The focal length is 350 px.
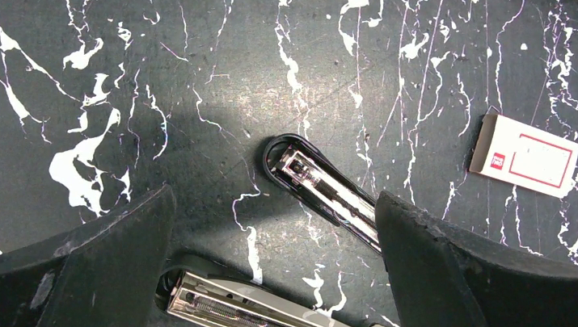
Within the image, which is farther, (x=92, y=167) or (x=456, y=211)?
(x=456, y=211)

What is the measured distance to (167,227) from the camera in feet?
0.463

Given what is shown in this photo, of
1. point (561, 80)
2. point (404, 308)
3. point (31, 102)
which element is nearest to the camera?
point (404, 308)

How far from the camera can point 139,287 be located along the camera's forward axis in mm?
114

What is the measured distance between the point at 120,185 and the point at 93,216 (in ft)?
0.074

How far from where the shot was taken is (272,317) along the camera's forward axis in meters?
0.190

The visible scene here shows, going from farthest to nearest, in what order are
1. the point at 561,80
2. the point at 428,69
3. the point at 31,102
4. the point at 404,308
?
the point at 561,80 → the point at 428,69 → the point at 31,102 → the point at 404,308

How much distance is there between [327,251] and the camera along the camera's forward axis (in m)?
0.218

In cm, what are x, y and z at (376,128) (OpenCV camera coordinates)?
(5.4, -2.1, 21.7)

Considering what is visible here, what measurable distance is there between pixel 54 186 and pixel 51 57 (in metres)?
0.067

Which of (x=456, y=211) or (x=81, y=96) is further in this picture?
(x=456, y=211)

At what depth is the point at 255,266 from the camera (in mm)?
209

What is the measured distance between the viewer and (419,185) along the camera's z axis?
22.7cm

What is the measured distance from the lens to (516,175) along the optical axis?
0.230 meters

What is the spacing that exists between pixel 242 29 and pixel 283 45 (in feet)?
0.082

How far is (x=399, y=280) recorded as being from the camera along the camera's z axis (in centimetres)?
12.1

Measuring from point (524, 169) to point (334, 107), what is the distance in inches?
5.24

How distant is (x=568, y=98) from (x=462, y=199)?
0.347 feet

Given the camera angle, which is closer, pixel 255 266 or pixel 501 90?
pixel 255 266

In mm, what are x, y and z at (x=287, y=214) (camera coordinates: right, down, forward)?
(-1, 30, 210)

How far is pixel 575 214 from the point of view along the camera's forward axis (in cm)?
25.7

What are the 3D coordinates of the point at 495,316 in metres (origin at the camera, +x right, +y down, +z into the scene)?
(0.040, 0.029, 0.068)

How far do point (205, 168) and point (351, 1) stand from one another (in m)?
0.130
